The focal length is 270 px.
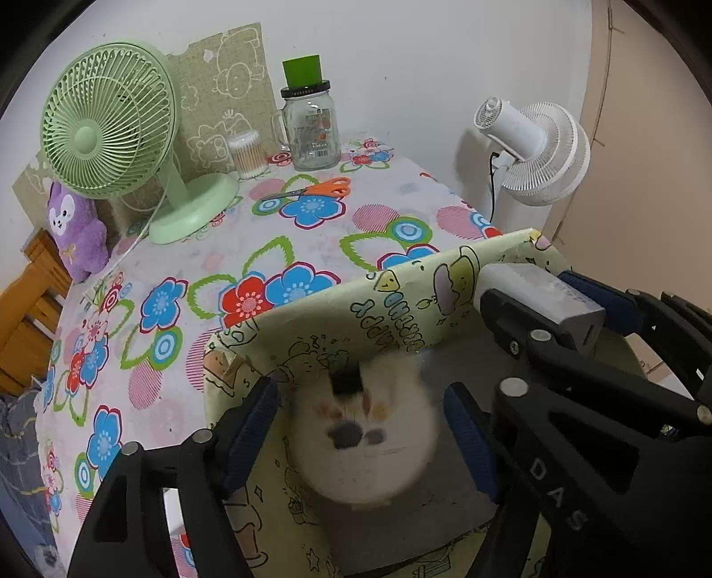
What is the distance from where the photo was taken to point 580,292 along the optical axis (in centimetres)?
10.4

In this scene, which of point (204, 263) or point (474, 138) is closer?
point (204, 263)

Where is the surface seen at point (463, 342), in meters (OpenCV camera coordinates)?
(0.078, 0.024, 0.194)

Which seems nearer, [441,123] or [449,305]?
[449,305]

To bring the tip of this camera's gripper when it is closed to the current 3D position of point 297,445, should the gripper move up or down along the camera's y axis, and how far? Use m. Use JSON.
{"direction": "down", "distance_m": 0.053}

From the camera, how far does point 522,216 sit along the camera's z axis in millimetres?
973

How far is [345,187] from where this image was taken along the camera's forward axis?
0.34 meters

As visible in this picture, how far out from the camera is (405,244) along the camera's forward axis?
0.890ft

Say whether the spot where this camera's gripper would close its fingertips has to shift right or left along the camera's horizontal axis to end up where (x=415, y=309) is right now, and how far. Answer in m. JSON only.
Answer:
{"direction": "right", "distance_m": 0.030}

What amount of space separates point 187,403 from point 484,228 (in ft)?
1.15

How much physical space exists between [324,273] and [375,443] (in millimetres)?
161

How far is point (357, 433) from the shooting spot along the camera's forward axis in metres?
0.16

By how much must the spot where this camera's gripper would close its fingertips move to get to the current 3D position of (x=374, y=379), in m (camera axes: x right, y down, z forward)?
(0.010, 0.011, 0.049)

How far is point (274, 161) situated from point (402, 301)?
0.44 m

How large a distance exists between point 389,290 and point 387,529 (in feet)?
0.48

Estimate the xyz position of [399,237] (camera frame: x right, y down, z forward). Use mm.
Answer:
(42, -78, 279)

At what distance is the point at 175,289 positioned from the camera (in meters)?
0.27

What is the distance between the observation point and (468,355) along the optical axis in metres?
0.19

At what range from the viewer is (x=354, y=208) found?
31.4 centimetres

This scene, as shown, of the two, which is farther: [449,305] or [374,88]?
[374,88]

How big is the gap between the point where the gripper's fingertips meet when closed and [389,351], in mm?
47

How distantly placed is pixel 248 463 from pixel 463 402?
0.08 m

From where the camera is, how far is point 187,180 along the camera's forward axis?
0.41m

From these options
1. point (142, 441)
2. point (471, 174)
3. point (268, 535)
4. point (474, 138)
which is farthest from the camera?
point (471, 174)

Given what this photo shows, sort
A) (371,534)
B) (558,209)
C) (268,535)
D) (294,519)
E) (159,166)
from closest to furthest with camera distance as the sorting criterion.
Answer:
(268,535) → (294,519) → (371,534) → (159,166) → (558,209)

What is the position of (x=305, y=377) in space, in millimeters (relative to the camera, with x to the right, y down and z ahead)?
(-32, 40, 159)

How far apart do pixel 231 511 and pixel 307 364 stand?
0.294ft
